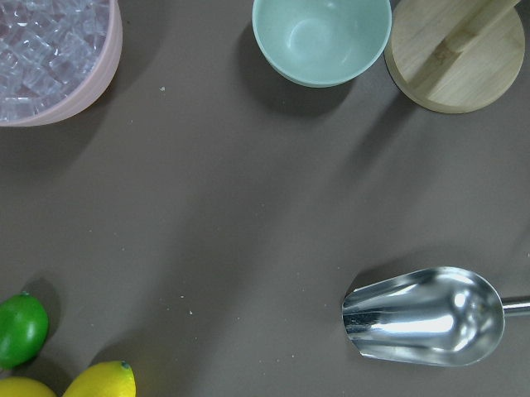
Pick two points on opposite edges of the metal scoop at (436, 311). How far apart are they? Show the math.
Actual size ≈ 9.6 cm
Endpoints: (436, 268), (436, 365)
Apparent size = 365 − 268 = 97 px
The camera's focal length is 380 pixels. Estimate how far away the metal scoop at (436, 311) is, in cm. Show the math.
Depth = focal length × actual size ÷ apparent size = 380 × 9.6 ÷ 97 = 37.6 cm
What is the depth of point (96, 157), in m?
0.420
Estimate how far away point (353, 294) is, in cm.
39.2
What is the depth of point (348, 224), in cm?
41.3
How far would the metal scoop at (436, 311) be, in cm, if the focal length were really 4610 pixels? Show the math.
Depth = focal length × actual size ÷ apparent size = 4610 × 9.6 ÷ 97 = 456.2 cm
